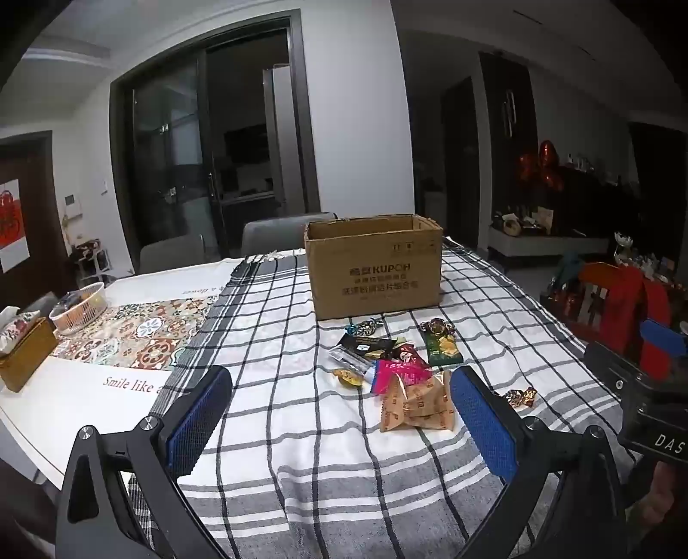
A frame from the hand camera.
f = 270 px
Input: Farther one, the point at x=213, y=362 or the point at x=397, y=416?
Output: the point at x=213, y=362
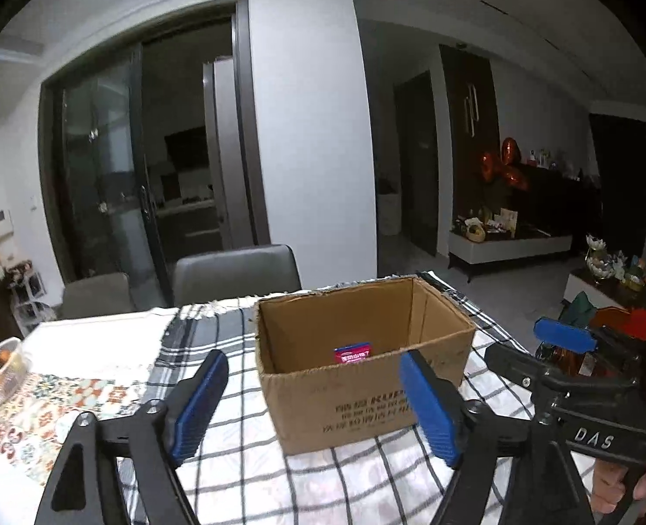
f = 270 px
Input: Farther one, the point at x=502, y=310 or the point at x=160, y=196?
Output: the point at x=160, y=196
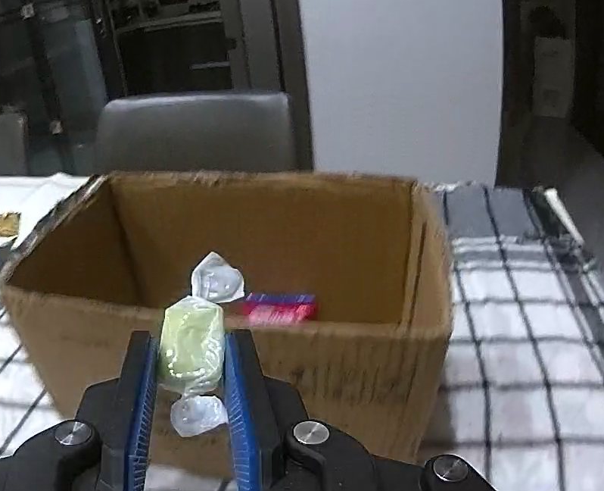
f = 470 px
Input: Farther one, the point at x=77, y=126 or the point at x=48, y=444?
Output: the point at x=77, y=126
